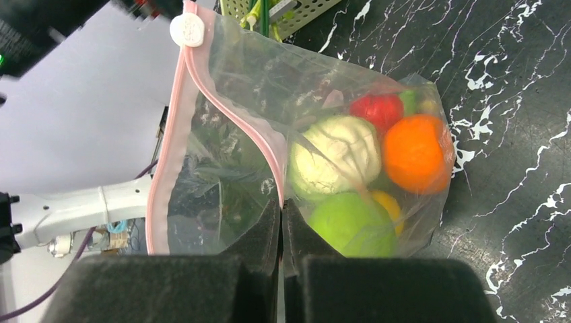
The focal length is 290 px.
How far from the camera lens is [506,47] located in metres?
0.314

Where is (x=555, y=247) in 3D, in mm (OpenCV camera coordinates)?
(266, 83, 286)

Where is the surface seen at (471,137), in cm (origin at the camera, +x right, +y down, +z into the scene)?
(21.4, -3.1, 33.4)

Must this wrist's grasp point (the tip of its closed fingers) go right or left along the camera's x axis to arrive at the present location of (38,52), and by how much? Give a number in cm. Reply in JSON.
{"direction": "left", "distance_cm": 19.1}

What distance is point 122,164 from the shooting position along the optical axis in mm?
811

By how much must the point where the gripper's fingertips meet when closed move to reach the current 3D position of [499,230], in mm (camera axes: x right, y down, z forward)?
(235, 53, 166)

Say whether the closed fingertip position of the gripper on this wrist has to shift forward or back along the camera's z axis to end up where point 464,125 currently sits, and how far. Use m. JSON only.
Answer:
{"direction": "forward", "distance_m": 0.189}

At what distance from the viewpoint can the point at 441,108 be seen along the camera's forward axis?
13.57 inches

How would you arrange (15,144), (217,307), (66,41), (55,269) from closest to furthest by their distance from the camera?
(217,307)
(66,41)
(15,144)
(55,269)

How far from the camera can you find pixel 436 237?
0.354 m

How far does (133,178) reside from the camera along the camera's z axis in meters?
0.861

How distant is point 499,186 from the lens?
0.316m

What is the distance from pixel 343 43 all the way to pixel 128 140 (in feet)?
2.042

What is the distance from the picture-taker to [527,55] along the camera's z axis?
302 mm

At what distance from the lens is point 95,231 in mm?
874

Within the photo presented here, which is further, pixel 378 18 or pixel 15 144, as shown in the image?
pixel 15 144

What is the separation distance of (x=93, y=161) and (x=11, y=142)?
16.5 centimetres

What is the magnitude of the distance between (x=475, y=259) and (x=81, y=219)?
537 mm

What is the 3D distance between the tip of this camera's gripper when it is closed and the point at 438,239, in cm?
28.7

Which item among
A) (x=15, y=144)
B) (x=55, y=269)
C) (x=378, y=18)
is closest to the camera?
(x=378, y=18)

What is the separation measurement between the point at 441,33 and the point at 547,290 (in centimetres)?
30.2

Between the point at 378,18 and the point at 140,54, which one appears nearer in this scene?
the point at 378,18

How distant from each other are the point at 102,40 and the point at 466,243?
0.743 m

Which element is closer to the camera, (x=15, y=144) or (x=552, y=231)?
(x=552, y=231)

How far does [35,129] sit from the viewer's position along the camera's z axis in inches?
24.80

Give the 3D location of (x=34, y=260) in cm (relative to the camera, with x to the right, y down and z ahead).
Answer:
(-174.6, 66.4, 200.6)

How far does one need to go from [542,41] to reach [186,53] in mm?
355
